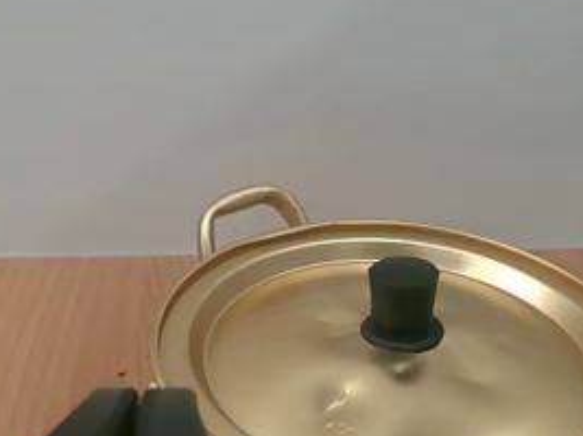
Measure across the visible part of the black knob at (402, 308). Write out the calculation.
Physical size: about 3.2 cm
Endpoints: (402, 256), (402, 352)
Apparent size = 352 - 256 = 96 px
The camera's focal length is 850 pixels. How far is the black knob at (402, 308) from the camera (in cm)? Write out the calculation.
Distance from the camera = focal length * physical size / apparent size = 850 * 3.2 / 96 = 28.3 cm
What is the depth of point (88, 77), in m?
0.459
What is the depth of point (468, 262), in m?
0.347
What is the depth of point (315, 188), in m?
0.491
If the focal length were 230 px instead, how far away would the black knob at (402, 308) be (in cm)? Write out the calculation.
Distance from the camera = focal length * physical size / apparent size = 230 * 3.2 / 96 = 7.7 cm
